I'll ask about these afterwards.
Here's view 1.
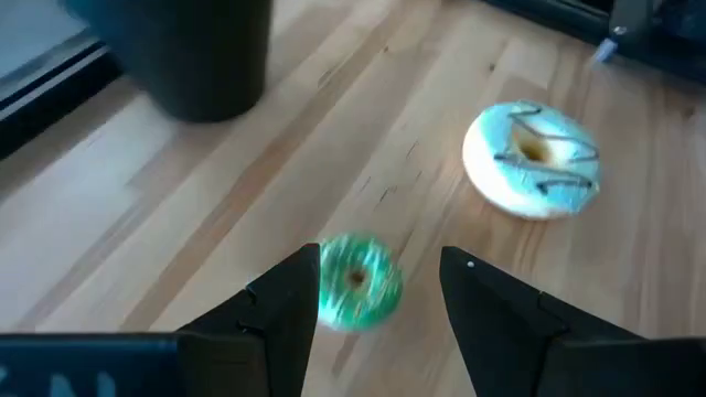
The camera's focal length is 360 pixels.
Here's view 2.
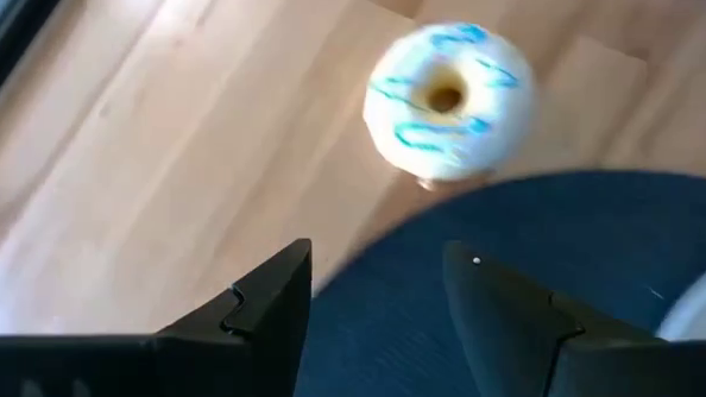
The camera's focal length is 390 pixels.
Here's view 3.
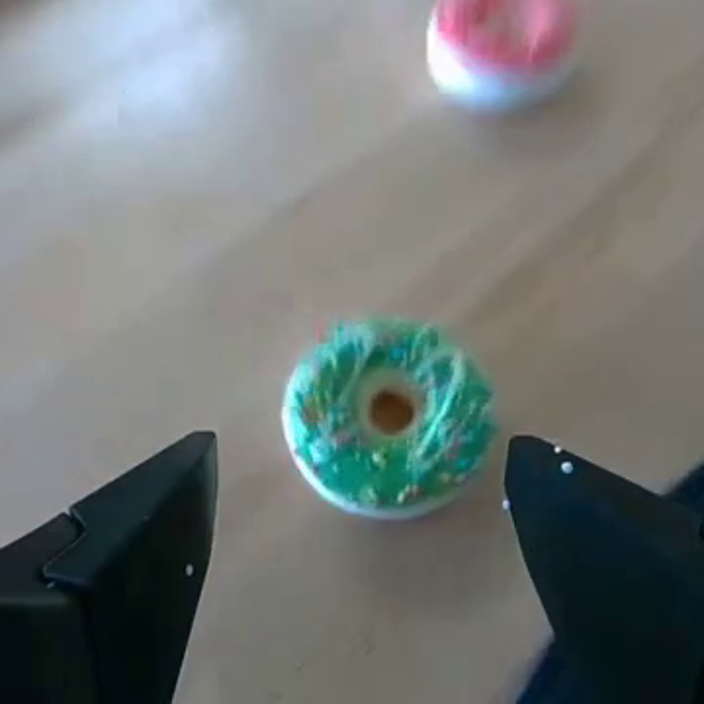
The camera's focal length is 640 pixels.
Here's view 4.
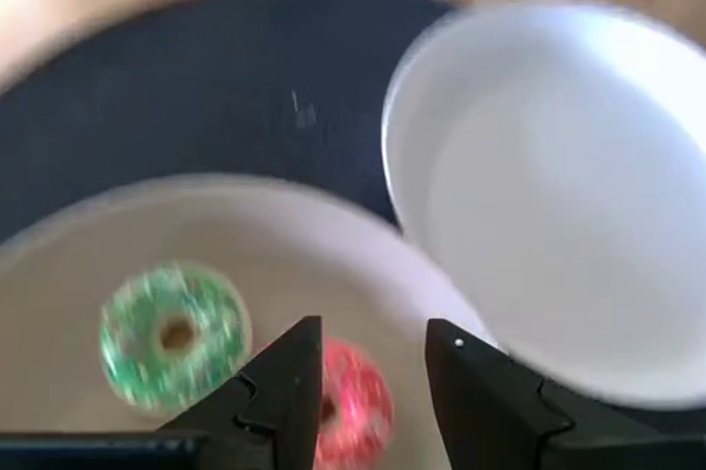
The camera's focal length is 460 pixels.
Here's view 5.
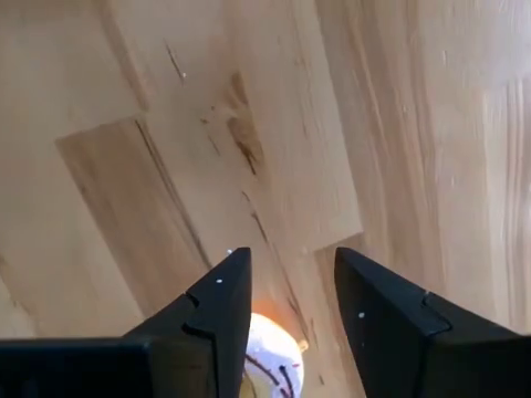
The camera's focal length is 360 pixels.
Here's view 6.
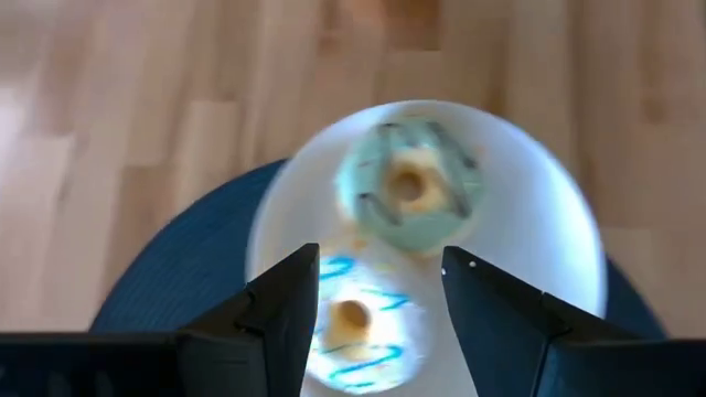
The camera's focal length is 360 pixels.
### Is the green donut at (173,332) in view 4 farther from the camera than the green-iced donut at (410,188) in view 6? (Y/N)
N.

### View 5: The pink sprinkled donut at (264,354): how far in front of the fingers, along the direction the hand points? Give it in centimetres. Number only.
5.0

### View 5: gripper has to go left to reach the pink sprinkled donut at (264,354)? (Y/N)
Y.

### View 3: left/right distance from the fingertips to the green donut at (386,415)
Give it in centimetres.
0.6 right

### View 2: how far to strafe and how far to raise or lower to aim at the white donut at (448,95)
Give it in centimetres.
4.1 right and 3.5 up

